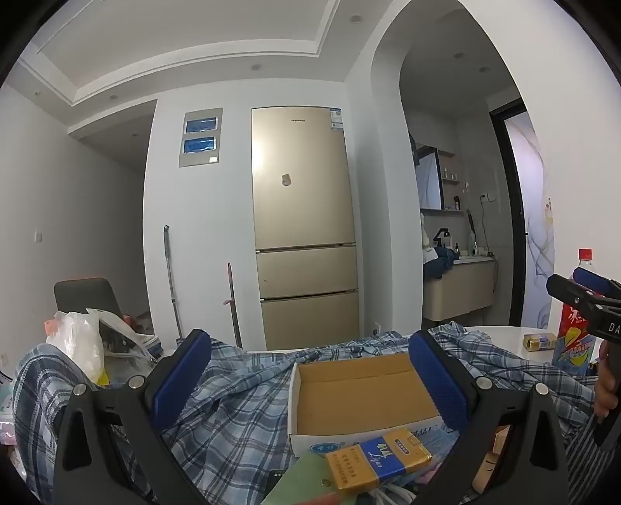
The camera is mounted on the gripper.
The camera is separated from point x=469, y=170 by 1868 millimetres.
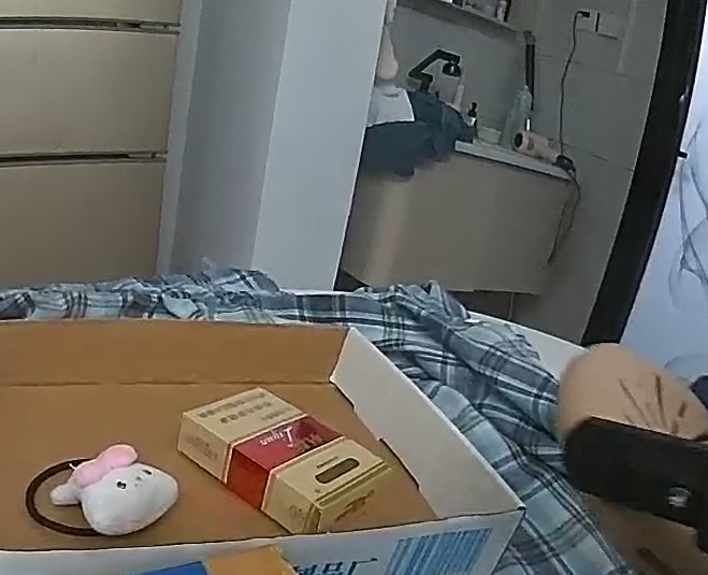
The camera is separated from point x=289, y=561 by 213 millimetres.
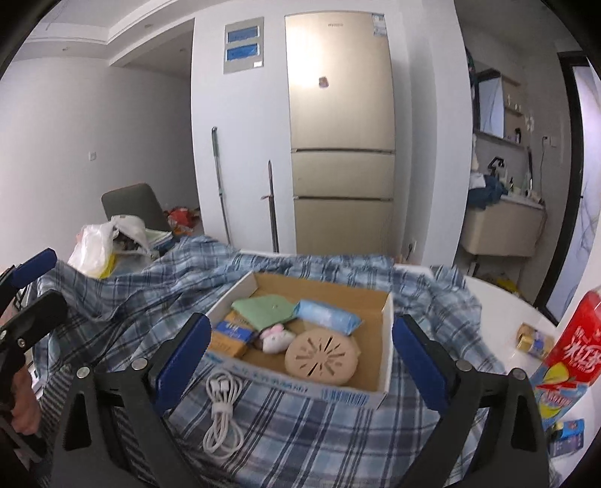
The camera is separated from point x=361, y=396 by 192 millimetres.
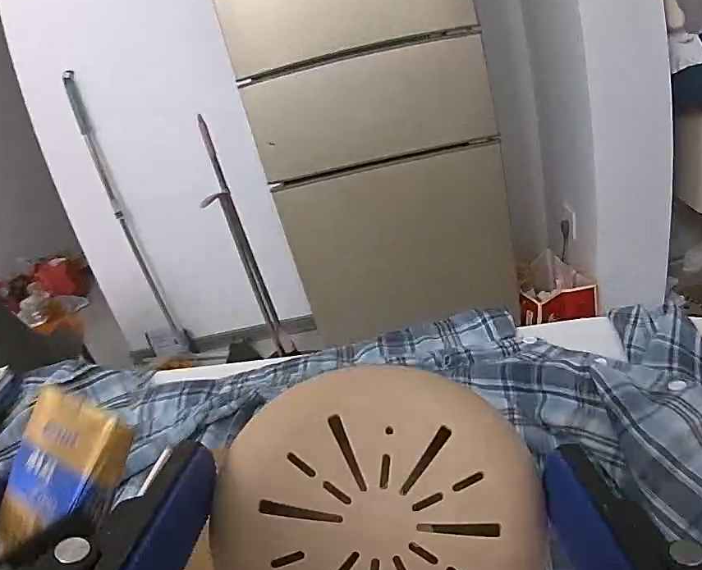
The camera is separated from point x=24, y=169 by 2768 millimetres.
